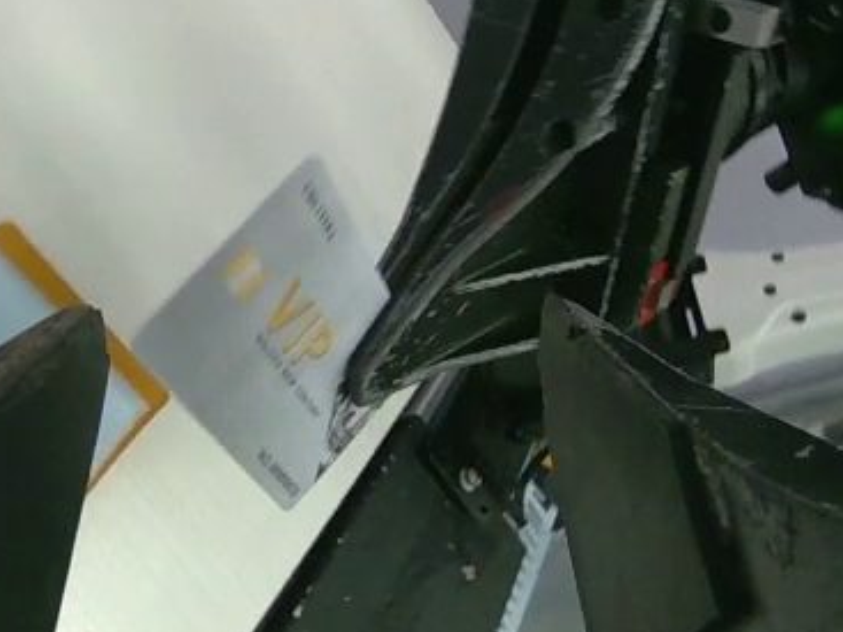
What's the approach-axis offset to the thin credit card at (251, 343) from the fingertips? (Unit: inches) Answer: Estimated 0.8 in.
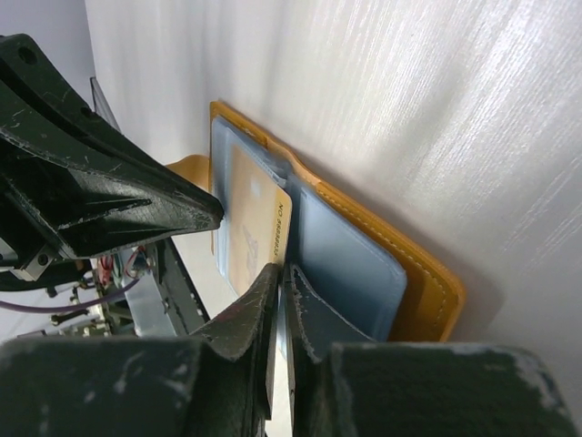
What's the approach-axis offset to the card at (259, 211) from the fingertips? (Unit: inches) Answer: Estimated 0.8 in.
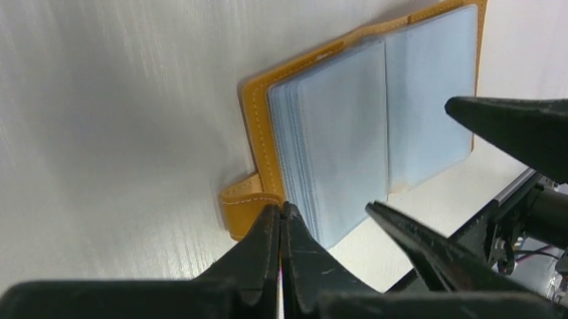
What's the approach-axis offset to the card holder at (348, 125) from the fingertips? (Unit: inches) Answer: Estimated 2.1 in.
